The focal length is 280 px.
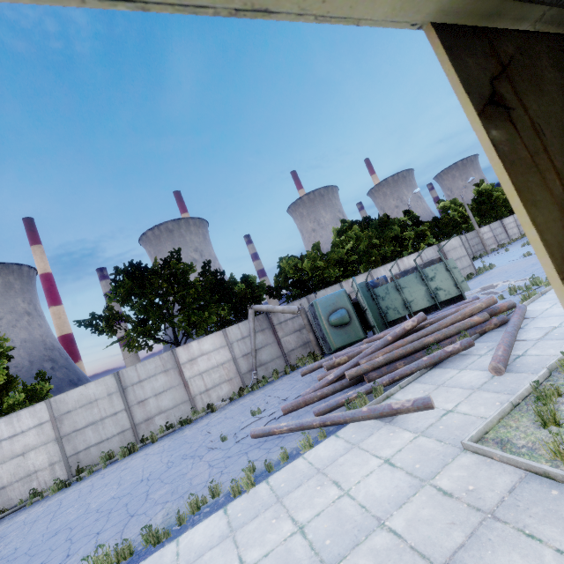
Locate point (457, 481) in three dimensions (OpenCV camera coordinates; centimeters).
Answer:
(273, 309, 437)

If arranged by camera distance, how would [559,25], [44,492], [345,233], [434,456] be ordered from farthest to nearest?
[345,233], [44,492], [434,456], [559,25]

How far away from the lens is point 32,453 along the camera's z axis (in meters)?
12.6

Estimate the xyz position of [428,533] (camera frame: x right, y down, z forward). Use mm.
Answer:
(1951, 3346, 3750)

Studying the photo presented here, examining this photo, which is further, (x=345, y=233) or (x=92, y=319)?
(x=345, y=233)

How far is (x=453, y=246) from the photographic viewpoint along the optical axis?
25.0m

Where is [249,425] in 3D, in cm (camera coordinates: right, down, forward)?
(-119, 530, 1044)

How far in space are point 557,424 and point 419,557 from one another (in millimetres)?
3207

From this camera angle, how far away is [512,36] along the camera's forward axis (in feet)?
2.68

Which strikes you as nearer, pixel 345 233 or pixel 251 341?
pixel 251 341

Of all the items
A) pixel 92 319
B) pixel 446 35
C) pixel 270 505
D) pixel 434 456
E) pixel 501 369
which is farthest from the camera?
pixel 92 319

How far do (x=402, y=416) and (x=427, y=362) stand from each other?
2.61 metres

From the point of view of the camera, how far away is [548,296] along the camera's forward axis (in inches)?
443

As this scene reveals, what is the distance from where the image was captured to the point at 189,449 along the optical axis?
10.4m

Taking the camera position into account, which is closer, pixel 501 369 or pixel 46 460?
pixel 501 369

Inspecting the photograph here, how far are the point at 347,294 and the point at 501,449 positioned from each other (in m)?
10.5

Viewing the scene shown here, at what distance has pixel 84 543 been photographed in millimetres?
6957

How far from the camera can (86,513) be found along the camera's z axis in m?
8.59

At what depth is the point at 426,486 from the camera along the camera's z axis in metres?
4.53

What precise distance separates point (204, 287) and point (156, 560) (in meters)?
15.7

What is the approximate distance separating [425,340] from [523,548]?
283 inches

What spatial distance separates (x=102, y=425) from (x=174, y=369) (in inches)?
156

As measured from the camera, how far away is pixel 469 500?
3.98m
